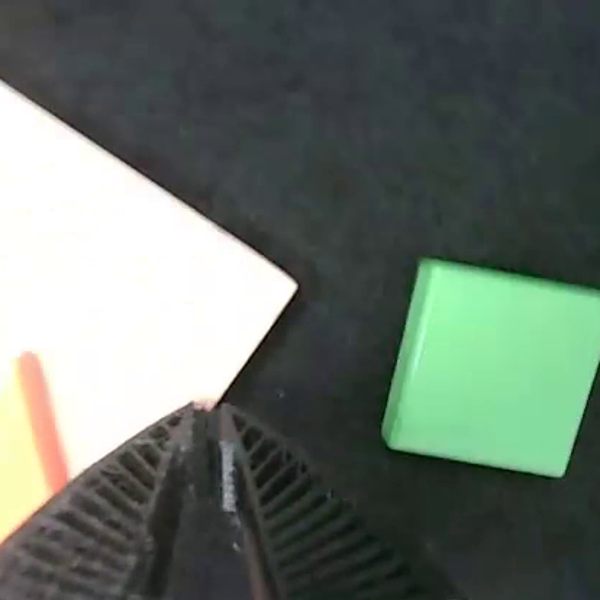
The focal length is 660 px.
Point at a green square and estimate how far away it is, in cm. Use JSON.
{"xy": [499, 367], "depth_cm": 12.5}
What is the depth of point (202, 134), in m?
0.121
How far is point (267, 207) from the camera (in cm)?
12.4
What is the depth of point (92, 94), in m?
0.119
